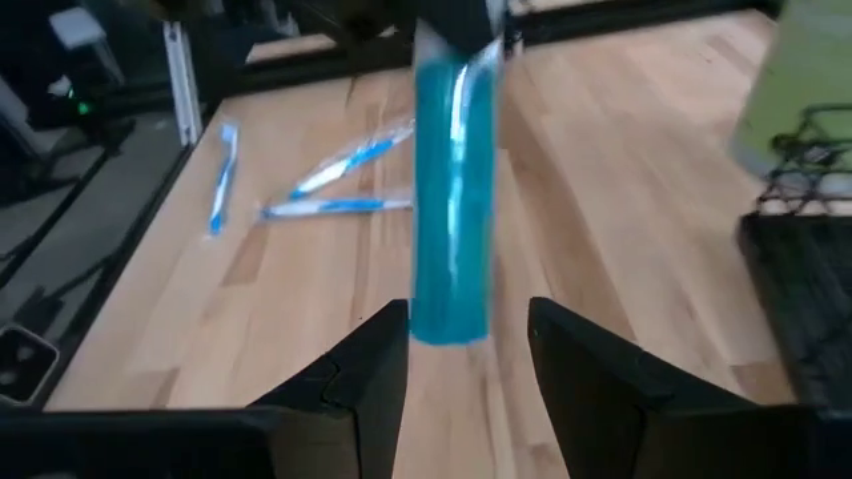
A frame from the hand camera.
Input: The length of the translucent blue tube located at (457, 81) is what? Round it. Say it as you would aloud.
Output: Three inches.
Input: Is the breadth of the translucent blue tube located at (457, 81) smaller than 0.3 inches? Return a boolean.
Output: False
